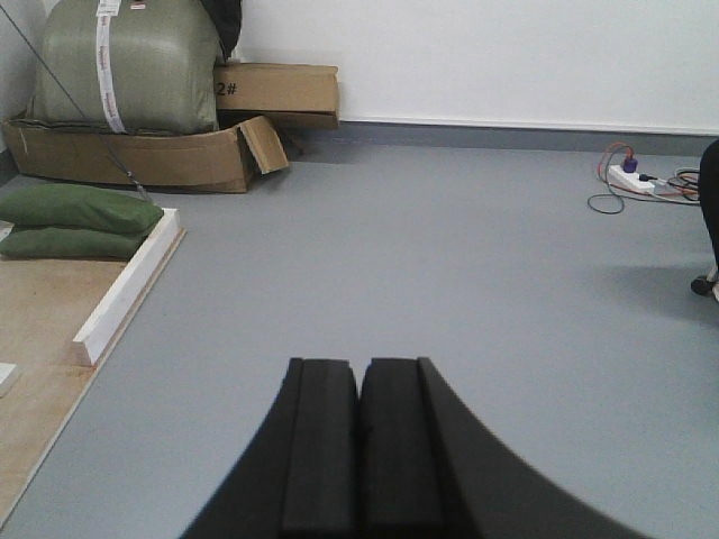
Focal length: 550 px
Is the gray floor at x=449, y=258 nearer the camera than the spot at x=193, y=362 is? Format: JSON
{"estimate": false}
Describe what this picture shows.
A robot gripper points out over a mostly empty floor, with a large packed bundle, boxes and cushion-like bags on the left and a power strip with cables by the far wall on the right.
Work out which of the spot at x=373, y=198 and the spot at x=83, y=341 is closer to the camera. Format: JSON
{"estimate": "spot at x=83, y=341"}
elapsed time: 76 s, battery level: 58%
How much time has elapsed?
The elapsed time is 76 seconds.
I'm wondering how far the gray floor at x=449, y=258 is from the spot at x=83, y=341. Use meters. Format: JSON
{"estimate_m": 1.08}
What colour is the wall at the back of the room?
White
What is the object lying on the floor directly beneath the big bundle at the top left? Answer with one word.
Cardboard
